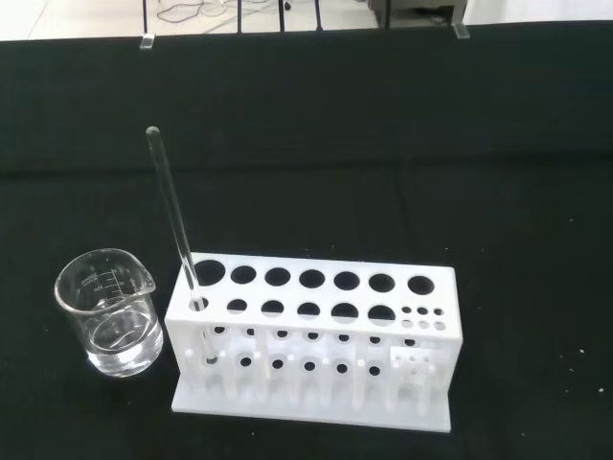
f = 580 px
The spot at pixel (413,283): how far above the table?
80mm

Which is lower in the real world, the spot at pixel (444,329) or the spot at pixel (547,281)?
The spot at pixel (547,281)

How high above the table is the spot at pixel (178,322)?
86mm

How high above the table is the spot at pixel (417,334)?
92mm

